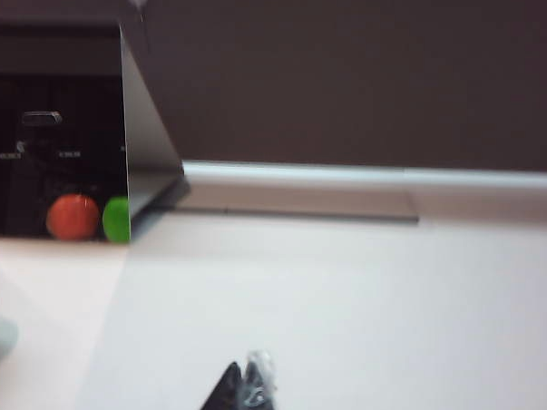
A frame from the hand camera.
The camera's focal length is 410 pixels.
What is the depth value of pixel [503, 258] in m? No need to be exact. 0.45
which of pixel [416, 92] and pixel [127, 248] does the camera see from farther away pixel [416, 92]
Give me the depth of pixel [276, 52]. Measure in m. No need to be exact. 0.56
